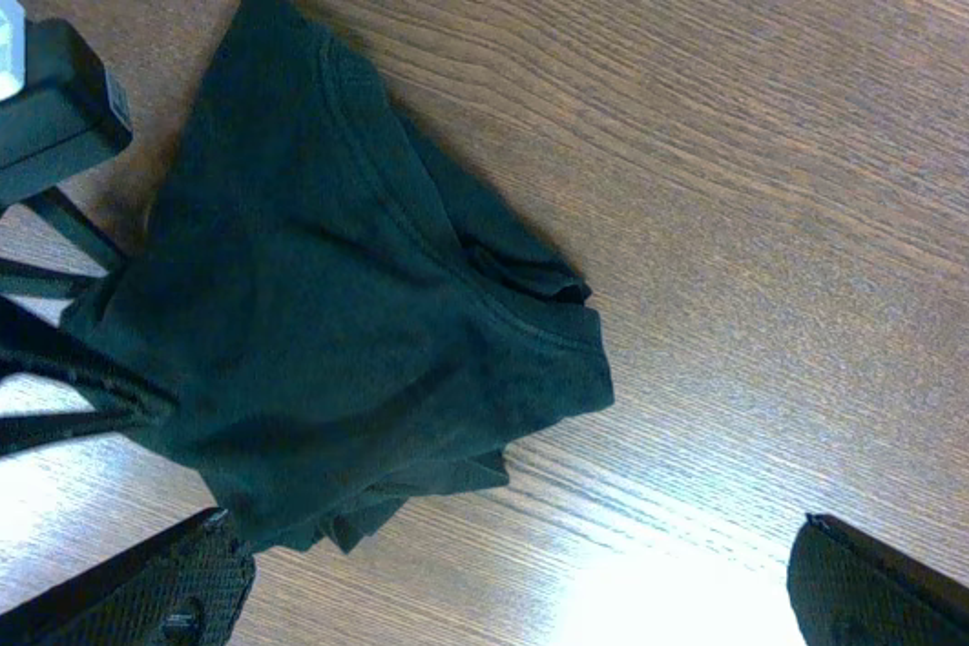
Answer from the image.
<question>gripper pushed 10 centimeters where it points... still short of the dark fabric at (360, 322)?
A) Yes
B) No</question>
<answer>A</answer>
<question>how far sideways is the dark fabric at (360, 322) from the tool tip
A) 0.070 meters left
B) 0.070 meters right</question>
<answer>A</answer>
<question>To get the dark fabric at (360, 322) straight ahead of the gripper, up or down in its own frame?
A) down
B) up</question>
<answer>A</answer>
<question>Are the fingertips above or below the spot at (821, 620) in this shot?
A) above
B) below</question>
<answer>A</answer>
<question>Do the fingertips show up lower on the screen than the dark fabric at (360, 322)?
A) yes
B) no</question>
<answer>A</answer>
